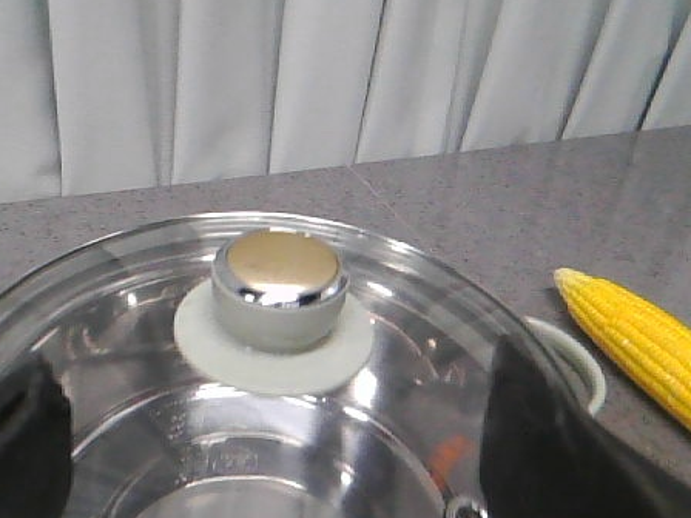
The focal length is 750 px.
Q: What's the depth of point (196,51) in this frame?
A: Point (196,51) appears at a camera distance of 61.4 centimetres.
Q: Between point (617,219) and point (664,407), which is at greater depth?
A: Between point (617,219) and point (664,407), the one lying at greater depth is point (617,219).
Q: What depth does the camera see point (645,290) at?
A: Point (645,290) sits 63.2 centimetres from the camera.
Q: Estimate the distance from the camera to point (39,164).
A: By my estimate, point (39,164) is 60.6 centimetres from the camera.
